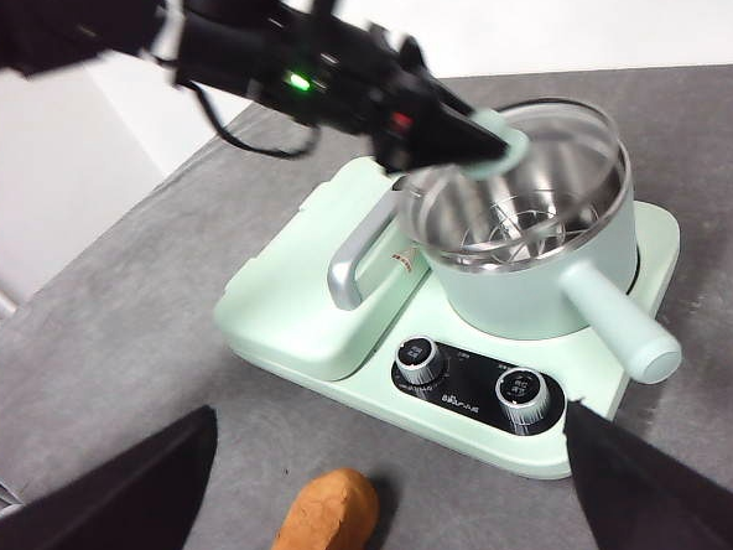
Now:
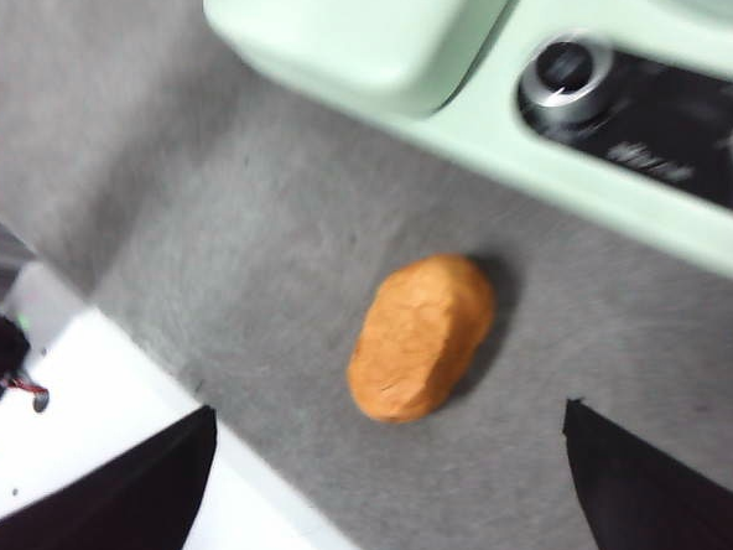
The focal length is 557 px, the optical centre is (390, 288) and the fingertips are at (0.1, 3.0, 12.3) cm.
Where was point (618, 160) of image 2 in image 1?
[445, 403]
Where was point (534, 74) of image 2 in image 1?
[400, 355]
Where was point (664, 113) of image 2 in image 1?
[467, 377]
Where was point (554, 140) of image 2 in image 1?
[412, 393]
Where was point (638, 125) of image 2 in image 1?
[455, 384]
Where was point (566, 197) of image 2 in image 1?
[420, 427]
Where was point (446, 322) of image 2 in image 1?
[343, 508]
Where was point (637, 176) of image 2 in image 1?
[455, 412]
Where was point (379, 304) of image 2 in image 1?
[299, 501]
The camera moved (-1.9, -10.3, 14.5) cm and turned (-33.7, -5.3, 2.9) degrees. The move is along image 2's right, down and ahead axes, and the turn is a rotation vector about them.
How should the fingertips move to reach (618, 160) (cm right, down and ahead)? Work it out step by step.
In image 1: (445, 403)
Lens distortion: small
Without the rotation = (445, 403) rotated by (33.7, 5.3, -2.9) degrees = (501, 57)
Disparity in x = 501 - 618 = -117 px
Pixels from centre = 501 - 390 = 111 px
Depth = (focal length · move right - pixels from centre · move ahead) / disparity = (557 · (-1.9) - 111 · 14.5) / (-117) = (-1058.3 - 1609.5) / (-117) = -2667.8 / (-117) = 22.8 cm
Right of the camera = (x - centre x) · depth / focal length = (618 - 390) · 22.8 / 557 = 9.3 cm
Down from the camera = (y - centre y) · depth / focal length = (160 - 288) · 22.8 / 557 = -5.2 cm
From the fingertips = (right, down, depth) - fingertips = (9.3, -5.2, 22.8) - (0.1, 3.0, 12.3) = (9.2, -8.2, 10.5) cm
Between the fingers? no
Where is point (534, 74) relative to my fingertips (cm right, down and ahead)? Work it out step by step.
In image 1: (400, 355)
Lens distortion: small
Without the rotation = (400, 355) rotated by (33.7, 5.3, -2.9) degrees = (452, 3)
Disparity in x = 452 - 534 = -82 px
Pixels from centre = 452 - 390 = 62 px
Depth = (focal length · move right - pixels from centre · move ahead) / disparity = (557 · (-1.9) - 62 · 14.5) / (-82) = (-1058.3 - 899) / (-82) = -1957.3 / (-82) = 23.9 cm
Right of the camera = (x - centre x) · depth / focal length = (534 - 390) · 23.9 / 557 = 6.2 cm
Down from the camera = (y - centre y) · depth / focal length = (74 - 288) · 23.9 / 557 = -9.2 cm
From the fingertips = (right, down, depth) - fingertips = (6.2, -9.2, 23.9) - (0.1, 3.0, 12.3) = (6.1, -12.2, 11.6) cm
Between the fingers? no
